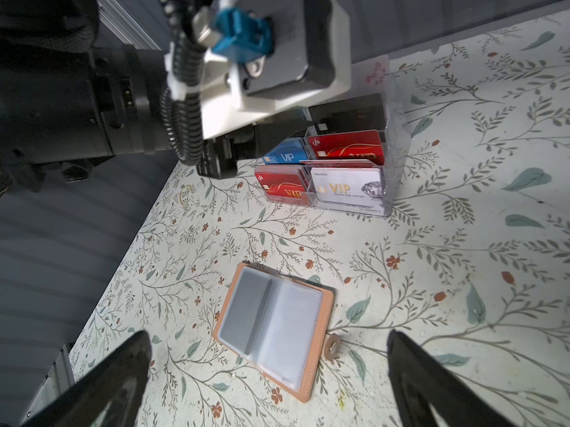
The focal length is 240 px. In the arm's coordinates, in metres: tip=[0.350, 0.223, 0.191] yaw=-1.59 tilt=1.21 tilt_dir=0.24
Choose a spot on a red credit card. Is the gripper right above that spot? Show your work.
Red credit card: at (352, 144)
Spot straight below the gripper: (379, 377)
Gap right in the image ≈ 0.044 m, after correcting for the viewing angle (in raw pixels, the point is left of the landing spot)
Gap up in the image ≈ 0.198 m
Image right, in the arm's axes = (cos(yaw), sin(yaw)) = (cos(-1.59), sin(-1.59)) = (-0.019, -1.000)
Image up, in the arm's axes = (-sin(yaw), cos(yaw)) = (1.000, -0.019)
Move = gap right * image right + gap up * image up = 0.044 * (-0.019, -1.000) + 0.198 * (1.000, -0.019) = (0.197, -0.048) m
New position = tip + move = (0.350, 0.223) + (0.197, -0.048) = (0.547, 0.175) m
Length of the move = sqrt(0.197^2 + (-0.048)^2) = 0.203 m
Lined up (within 0.02 m)? 0.203 >= 0.02, so no
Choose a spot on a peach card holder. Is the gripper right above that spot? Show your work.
Peach card holder: at (271, 325)
Spot straight below the gripper: (379, 377)
Gap right in the image ≈ -0.107 m
Gap up in the image ≈ 0.054 m
Image right, in the arm's axes = (cos(yaw), sin(yaw)) = (cos(-1.59), sin(-1.59)) = (-0.019, -1.000)
Image up, in the arm's axes = (-sin(yaw), cos(yaw)) = (1.000, -0.019)
Move = gap right * image right + gap up * image up = -0.107 * (-0.019, -1.000) + 0.054 * (1.000, -0.019) = (0.056, 0.106) m
New position = tip + move = (0.350, 0.223) + (0.056, 0.106) = (0.406, 0.329) m
Length of the move = sqrt(0.056^2 + 0.106^2) = 0.120 m
Lined up (within 0.02 m)? 0.120 >= 0.02, so no
